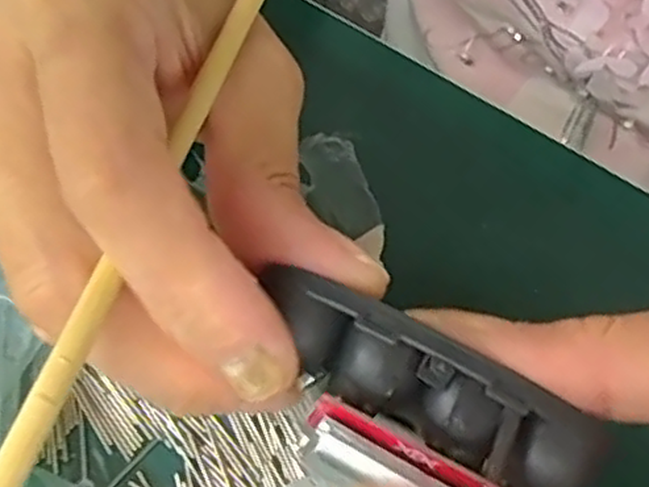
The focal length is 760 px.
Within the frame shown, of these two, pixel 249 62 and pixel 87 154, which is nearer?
pixel 87 154

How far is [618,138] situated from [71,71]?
246 mm

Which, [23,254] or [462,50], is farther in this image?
[462,50]

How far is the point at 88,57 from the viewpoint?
0.375 ft

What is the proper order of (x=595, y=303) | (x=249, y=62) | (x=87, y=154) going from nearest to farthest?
(x=87, y=154)
(x=249, y=62)
(x=595, y=303)

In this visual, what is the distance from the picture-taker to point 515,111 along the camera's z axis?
0.31 metres

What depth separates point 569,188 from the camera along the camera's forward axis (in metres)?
0.26

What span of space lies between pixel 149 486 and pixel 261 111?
0.320 feet

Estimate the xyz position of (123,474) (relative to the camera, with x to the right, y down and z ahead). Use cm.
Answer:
(-5.0, 5.6, 18.5)

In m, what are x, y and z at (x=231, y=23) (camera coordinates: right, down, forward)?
(-0.019, -0.045, 0.153)

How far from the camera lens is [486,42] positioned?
29.5 cm

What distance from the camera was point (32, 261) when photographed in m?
0.12

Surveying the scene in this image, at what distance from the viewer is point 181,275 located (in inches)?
4.40

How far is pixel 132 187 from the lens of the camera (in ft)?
0.36

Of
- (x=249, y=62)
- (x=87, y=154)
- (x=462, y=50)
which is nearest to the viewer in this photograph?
(x=87, y=154)

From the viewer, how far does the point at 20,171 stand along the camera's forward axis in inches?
4.83

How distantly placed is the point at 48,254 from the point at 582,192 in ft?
0.64

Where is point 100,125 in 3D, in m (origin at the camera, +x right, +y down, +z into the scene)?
(-0.033, -0.017, 0.109)

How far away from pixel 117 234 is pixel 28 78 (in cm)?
3.8

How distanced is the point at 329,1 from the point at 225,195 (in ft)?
2.70

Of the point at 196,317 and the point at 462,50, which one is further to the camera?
the point at 462,50

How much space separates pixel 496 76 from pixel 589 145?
4.7cm

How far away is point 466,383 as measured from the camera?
0.13m
